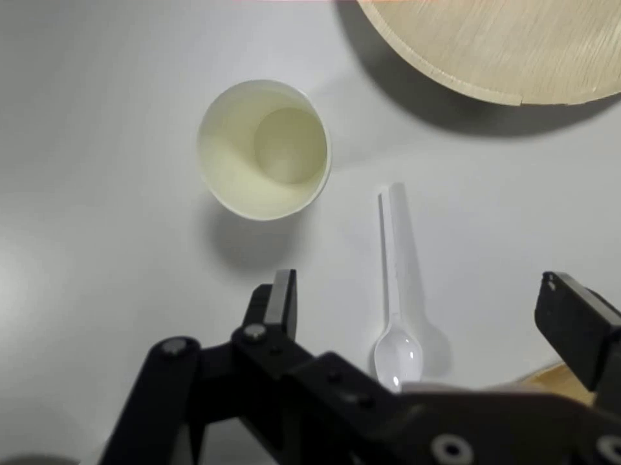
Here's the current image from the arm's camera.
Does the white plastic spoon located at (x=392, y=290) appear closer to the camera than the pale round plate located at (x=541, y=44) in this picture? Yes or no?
No
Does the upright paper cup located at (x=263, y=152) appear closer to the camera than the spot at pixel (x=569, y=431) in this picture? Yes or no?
No
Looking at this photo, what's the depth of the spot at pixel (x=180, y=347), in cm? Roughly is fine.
11 cm
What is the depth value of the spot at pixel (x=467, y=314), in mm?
338 mm
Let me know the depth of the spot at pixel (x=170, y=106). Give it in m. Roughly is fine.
0.34 m
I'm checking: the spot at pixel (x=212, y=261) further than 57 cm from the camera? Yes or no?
No
